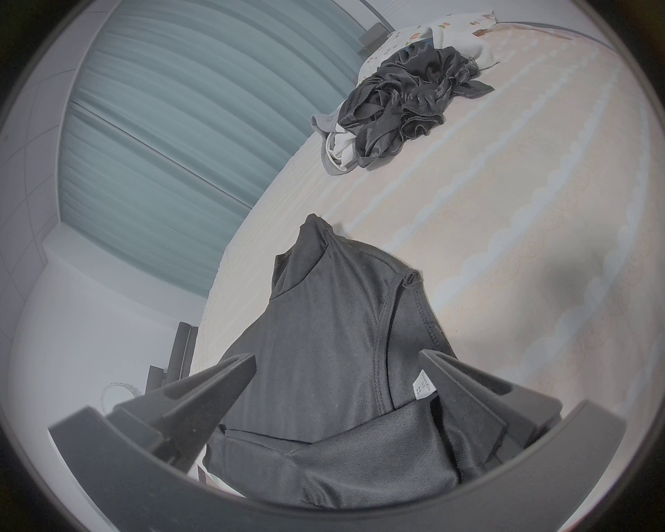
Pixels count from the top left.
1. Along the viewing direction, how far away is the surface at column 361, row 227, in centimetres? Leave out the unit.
23.2
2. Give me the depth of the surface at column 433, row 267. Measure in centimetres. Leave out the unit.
14.1
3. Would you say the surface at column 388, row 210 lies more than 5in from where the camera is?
Yes.
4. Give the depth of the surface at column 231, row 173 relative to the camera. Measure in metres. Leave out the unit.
1.295
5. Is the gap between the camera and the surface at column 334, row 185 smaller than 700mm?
Yes.
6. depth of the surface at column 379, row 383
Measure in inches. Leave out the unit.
5.0
